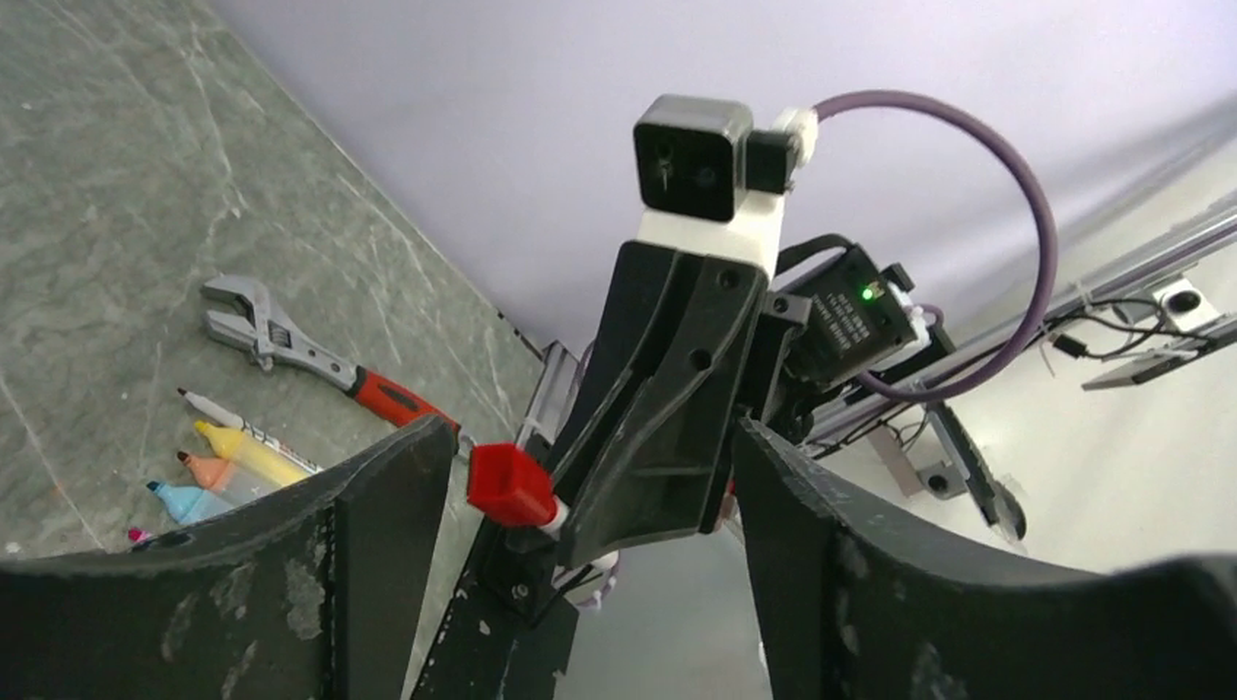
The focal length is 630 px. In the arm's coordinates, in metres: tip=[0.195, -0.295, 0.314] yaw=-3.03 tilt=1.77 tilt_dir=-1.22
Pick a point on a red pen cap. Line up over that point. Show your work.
Red pen cap: at (508, 480)
Going straight down, the gripper lands at: (537, 464)
Gap right in the image ~ -0.011 m
Gap up in the image ~ -0.018 m
Image right, in the arm's axes = (cos(yaw), sin(yaw)) = (cos(-3.03), sin(-3.03)) = (-0.994, -0.111)
Image up, in the arm's axes = (-sin(yaw), cos(yaw)) = (0.111, -0.994)
Move = gap right * image right + gap up * image up = -0.011 * (-0.994, -0.111) + (-0.018) * (0.111, -0.994) = (0.009, 0.019) m
New position = tip + move = (0.195, -0.295) + (0.009, 0.019) = (0.204, -0.276) m
Distance to move = sqrt(0.009**2 + 0.019**2) = 0.021 m
Lined up before moving (within 0.02 m)? 0.021 >= 0.02, so no
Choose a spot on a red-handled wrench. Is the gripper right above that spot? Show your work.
Red-handled wrench: at (260, 328)
Going straight down, the gripper lands at: (537, 464)
Gap right in the image ~ -0.066 m
Gap up in the image ~ 0.264 m
Image right, in the arm's axes = (cos(yaw), sin(yaw)) = (cos(-3.03), sin(-3.03)) = (-0.994, -0.111)
Image up, in the arm's axes = (-sin(yaw), cos(yaw)) = (0.111, -0.994)
Move = gap right * image right + gap up * image up = -0.066 * (-0.994, -0.111) + 0.264 * (0.111, -0.994) = (0.095, -0.255) m
New position = tip + move = (0.195, -0.295) + (0.095, -0.255) = (0.290, -0.550) m
Distance to move = sqrt(0.095**2 + (-0.255)**2) = 0.272 m
Lined up (within 0.02 m)? 0.272 >= 0.02, so no
